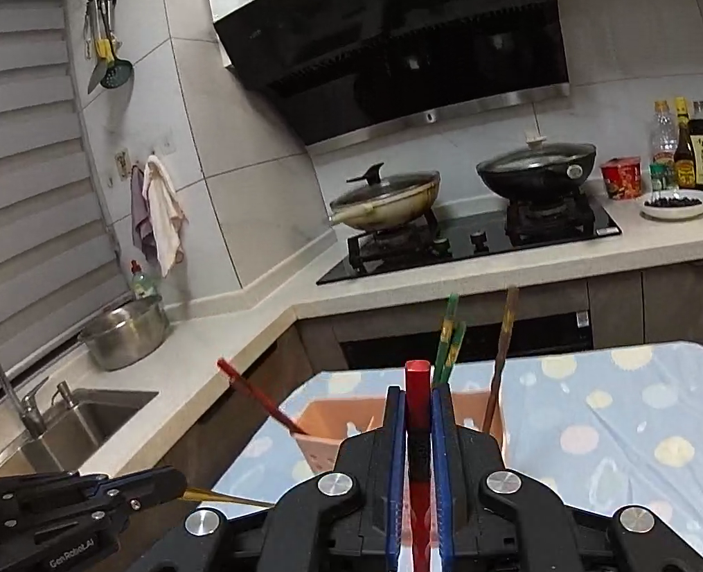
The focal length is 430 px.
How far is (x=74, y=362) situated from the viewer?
1033 mm

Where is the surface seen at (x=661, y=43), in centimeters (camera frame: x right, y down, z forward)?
(93.4, -78.8, 92.6)

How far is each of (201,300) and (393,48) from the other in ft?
2.903

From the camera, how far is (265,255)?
122.2 cm

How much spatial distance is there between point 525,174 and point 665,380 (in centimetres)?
63.0

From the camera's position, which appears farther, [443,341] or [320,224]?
[320,224]

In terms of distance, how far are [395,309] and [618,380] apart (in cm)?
54.5

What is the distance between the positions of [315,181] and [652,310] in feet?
3.860

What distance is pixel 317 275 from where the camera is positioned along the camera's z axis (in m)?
1.219

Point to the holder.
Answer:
(320, 431)

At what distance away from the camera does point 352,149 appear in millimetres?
1451

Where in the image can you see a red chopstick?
[417,494]

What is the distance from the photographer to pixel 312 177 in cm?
152.2

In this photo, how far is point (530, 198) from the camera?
988 mm

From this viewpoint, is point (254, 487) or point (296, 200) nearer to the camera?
point (254, 487)

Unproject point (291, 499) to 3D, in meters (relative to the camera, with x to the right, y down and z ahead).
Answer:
(-0.012, 0.038, 0.071)

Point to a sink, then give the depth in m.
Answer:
(70, 423), 0.854 m

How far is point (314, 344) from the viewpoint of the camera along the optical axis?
3.538 ft

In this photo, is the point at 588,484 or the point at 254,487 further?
the point at 254,487

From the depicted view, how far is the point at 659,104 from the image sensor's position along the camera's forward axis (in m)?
0.947
